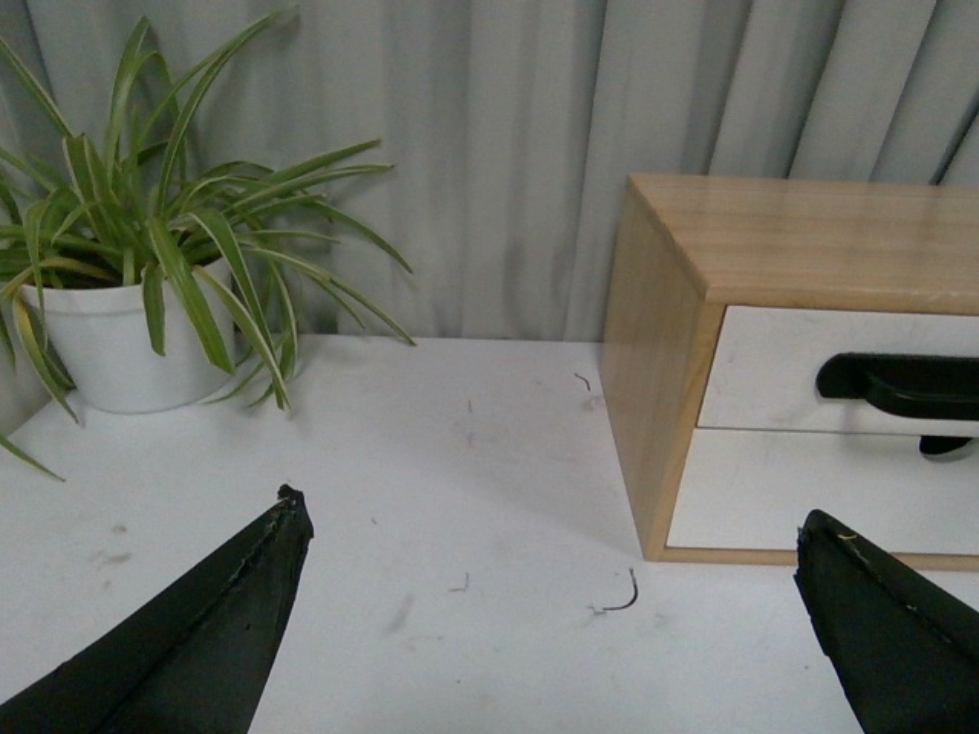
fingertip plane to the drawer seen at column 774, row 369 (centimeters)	22.3
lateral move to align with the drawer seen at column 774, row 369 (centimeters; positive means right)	+15.3
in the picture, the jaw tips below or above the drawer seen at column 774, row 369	below
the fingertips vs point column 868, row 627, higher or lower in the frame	higher
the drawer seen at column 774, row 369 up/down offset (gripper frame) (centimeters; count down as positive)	+10.0
